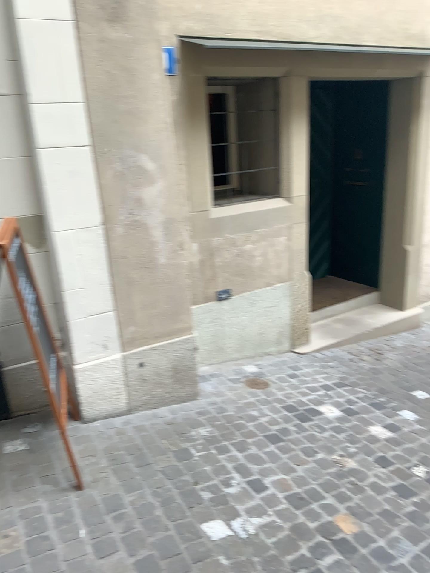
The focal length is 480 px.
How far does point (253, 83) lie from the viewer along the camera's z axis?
355cm

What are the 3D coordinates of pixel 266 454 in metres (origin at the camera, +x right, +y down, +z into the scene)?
(0.28, 0.92, 2.52)

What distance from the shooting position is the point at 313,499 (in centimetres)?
222

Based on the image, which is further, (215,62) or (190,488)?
(215,62)

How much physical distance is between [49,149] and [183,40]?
4.05 ft

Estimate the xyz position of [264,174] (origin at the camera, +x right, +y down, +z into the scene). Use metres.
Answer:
(0.39, -0.81, 3.66)

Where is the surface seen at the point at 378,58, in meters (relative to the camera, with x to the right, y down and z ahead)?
(1.30, -1.75, 3.75)

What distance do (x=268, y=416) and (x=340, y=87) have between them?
3.30 meters

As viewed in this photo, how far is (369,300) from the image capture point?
15.7 ft

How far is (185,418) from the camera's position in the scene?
2816 mm

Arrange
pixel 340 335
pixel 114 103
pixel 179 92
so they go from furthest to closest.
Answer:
pixel 340 335, pixel 179 92, pixel 114 103

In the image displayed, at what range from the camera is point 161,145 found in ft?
9.34

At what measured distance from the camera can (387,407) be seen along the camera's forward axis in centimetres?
314

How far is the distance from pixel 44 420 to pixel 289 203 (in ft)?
7.53

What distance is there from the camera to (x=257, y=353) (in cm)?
384

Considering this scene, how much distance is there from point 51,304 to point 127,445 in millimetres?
858

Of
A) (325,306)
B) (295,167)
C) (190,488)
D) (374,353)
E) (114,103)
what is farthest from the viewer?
(325,306)

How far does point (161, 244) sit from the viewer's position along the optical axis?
274 cm

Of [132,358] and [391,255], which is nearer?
[132,358]

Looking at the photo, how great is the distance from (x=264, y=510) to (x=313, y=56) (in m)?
2.98

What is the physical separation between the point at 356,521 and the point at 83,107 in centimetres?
233

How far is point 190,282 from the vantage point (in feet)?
11.1

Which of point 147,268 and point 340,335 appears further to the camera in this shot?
point 340,335
